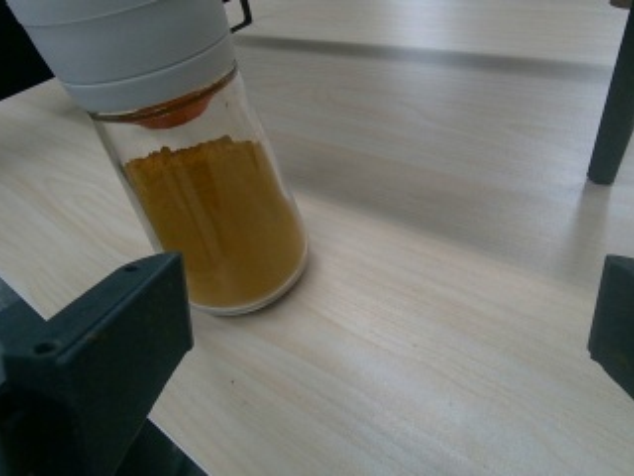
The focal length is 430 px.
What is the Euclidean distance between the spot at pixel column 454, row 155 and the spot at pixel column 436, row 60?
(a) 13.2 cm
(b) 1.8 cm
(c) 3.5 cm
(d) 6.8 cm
(a) 13.2 cm
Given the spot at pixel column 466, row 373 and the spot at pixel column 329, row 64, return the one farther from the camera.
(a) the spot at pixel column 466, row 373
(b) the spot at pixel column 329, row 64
(b) the spot at pixel column 329, row 64
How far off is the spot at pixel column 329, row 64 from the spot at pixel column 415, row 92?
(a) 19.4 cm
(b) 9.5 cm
(b) 9.5 cm
